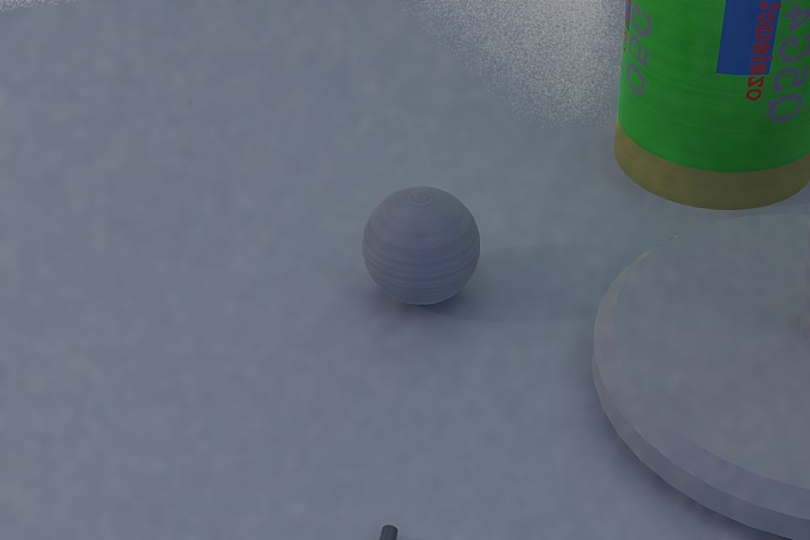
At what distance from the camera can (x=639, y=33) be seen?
411 mm

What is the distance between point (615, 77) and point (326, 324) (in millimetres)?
178

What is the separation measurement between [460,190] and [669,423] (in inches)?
5.57

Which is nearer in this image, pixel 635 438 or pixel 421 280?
pixel 635 438

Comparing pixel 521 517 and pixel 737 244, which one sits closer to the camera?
pixel 521 517

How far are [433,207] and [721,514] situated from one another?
119 millimetres

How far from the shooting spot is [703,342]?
13.74 inches

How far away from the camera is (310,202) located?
1.436ft

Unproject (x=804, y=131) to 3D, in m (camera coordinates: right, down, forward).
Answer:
(0.129, -0.045, 0.416)

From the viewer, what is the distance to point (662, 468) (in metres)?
0.326

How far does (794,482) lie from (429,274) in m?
0.118

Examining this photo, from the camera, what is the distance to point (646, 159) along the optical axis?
0.431 metres

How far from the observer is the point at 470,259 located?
1.238 feet

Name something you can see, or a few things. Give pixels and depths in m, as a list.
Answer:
- ball (421, 245): 0.369 m

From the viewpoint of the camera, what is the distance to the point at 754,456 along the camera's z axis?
12.43 inches

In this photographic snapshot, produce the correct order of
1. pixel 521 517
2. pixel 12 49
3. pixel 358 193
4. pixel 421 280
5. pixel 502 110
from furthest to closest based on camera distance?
pixel 12 49, pixel 502 110, pixel 358 193, pixel 421 280, pixel 521 517

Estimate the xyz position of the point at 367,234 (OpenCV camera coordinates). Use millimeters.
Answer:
(-11, -10, 380)

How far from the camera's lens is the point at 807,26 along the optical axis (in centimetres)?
38.9
